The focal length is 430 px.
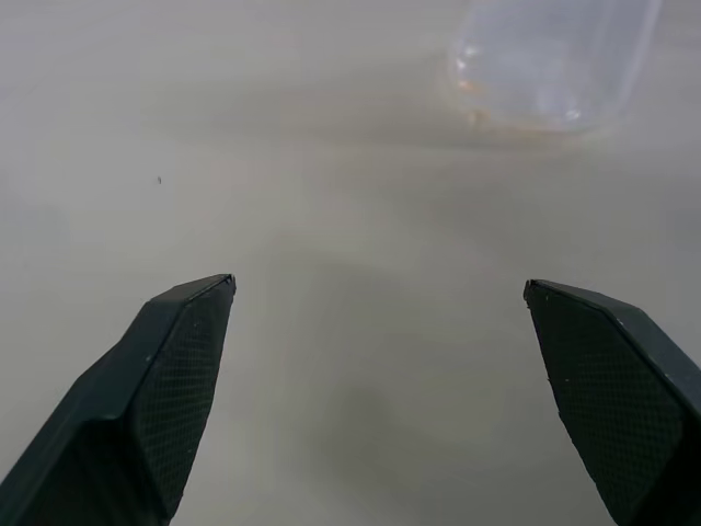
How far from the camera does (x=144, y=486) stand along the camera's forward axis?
2.39 inches

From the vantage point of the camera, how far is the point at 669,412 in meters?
0.058

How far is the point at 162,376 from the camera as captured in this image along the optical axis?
6.4cm

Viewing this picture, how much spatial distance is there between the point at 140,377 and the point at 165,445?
13 millimetres

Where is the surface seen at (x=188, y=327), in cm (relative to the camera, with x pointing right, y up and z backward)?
(-2.7, -1.1, -7.3)

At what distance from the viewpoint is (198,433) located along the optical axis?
78 mm

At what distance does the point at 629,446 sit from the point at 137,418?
0.235ft

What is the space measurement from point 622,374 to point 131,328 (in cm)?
7.7

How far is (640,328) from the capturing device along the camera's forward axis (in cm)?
6.8

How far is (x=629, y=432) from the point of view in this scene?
0.064 meters

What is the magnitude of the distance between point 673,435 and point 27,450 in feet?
0.275

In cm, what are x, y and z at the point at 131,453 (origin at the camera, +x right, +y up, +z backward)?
(-2.9, -2.5, -5.7)

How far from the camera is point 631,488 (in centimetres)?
6.4

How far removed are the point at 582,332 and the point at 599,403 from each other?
0.50 inches

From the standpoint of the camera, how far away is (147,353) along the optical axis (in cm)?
6.3

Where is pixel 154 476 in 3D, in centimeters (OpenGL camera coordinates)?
(-2.8, -3.0, -6.1)

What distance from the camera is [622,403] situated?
66 mm
